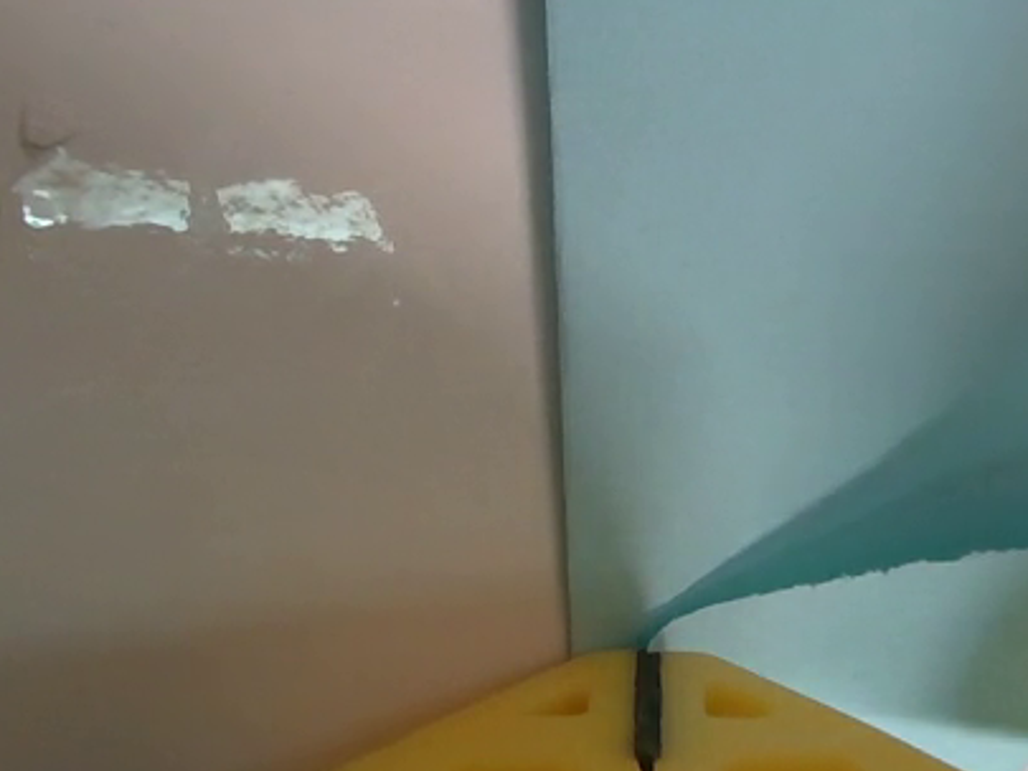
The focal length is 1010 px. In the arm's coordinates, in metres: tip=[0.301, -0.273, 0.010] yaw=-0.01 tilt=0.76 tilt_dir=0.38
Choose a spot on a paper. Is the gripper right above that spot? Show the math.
Paper: at (843, 229)
Going straight down, the gripper lands at: (630, 692)
Offset right in the image ≈ 0.029 m
Offset up in the image ≈ 0.042 m
Image right, in the arm's axes = (cos(yaw), sin(yaw)) = (cos(-0.01), sin(-0.01)) = (1.000, -0.010)
Image up, in the arm's axes = (-sin(yaw), cos(yaw)) = (0.010, 1.000)
Move = offset right × image right + offset up × image up = 0.029 × (1.000, -0.010) + 0.042 × (0.010, 1.000) = (0.029, 0.042) m
New position = tip + move = (0.301, -0.273) + (0.029, 0.042) = (0.330, -0.231) m
Distance to move = √(0.029² + 0.042²) = 0.051 m
Lined up (within 0.02 m)? 0.051 ≥ 0.02, so no
